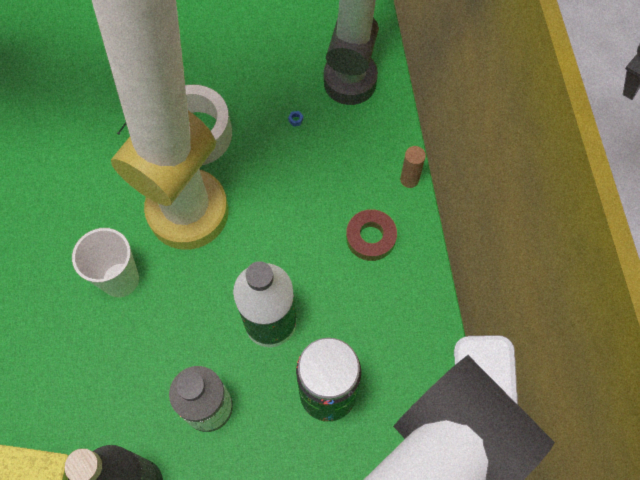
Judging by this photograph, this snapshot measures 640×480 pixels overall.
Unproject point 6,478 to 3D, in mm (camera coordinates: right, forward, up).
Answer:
(-371, 876, -282)

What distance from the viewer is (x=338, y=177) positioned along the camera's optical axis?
1060 millimetres

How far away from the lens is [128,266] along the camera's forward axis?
0.921 metres

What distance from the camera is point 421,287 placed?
997 millimetres

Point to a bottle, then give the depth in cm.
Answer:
(201, 399), 82.1 cm

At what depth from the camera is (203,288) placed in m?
0.998

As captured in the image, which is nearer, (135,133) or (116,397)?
(135,133)

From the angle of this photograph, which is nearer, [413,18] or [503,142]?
[503,142]

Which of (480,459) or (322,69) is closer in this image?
(480,459)

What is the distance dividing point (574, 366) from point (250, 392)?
1.311 feet

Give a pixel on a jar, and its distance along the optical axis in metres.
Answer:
(328, 379), 0.798 metres

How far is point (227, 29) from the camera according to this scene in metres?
1.160

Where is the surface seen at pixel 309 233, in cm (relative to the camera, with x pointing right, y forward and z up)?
(-1.5, 102.7, 0.9)

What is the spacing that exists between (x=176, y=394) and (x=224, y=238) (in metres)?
0.264

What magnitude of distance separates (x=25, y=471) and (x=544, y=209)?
27.68 inches

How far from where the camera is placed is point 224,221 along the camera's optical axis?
40.09 inches

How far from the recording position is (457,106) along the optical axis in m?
1.282

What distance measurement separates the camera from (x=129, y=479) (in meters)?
0.763

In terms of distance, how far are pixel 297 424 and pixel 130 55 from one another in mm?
511
